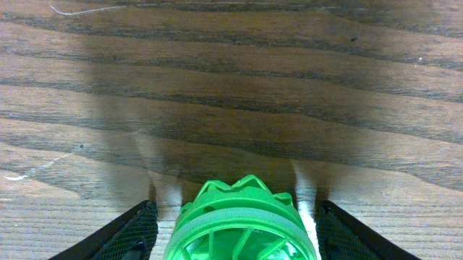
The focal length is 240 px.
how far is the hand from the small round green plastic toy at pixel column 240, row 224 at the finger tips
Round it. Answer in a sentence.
Right now, the small round green plastic toy at pixel column 240, row 224 is 3cm from the gripper tips.
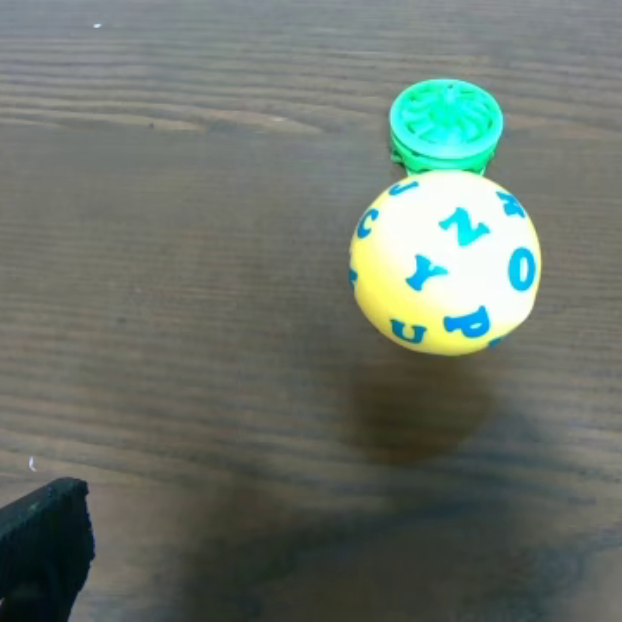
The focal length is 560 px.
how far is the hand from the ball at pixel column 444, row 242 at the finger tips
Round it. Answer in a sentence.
Right now, the ball at pixel column 444, row 242 is 9cm from the gripper tips.
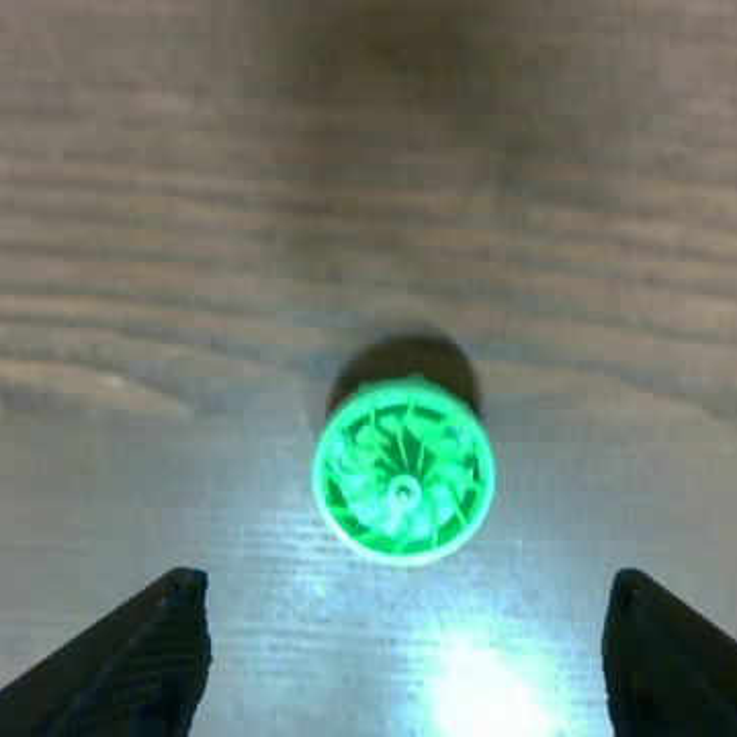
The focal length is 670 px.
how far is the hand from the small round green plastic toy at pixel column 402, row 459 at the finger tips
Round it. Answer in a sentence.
Right now, the small round green plastic toy at pixel column 402, row 459 is 9cm from the gripper tips.
